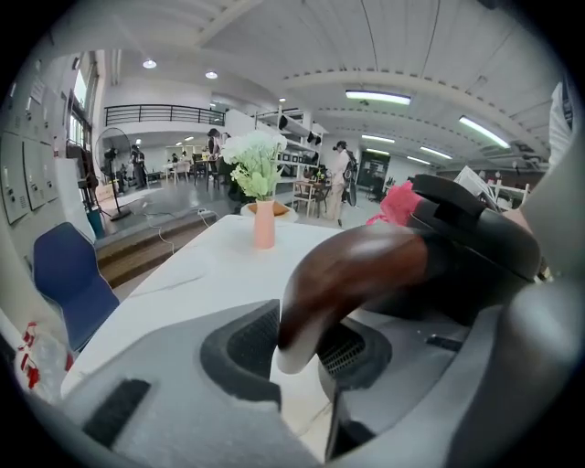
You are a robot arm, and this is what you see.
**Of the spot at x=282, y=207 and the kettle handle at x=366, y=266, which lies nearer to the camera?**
the kettle handle at x=366, y=266

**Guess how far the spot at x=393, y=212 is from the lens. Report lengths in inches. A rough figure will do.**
5 in

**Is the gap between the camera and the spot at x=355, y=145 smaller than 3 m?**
no

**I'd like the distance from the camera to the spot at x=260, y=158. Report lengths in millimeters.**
277 mm

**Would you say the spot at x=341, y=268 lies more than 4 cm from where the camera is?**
yes

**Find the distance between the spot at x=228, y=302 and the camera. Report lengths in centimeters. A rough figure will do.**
22 cm

